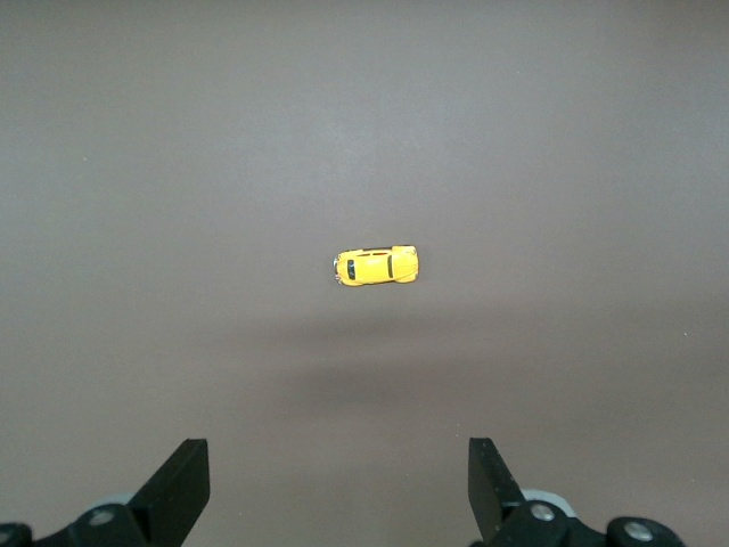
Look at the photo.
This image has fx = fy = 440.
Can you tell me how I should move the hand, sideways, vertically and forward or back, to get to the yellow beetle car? 2.0 centimetres right, 4.3 centimetres up and 40.0 centimetres forward
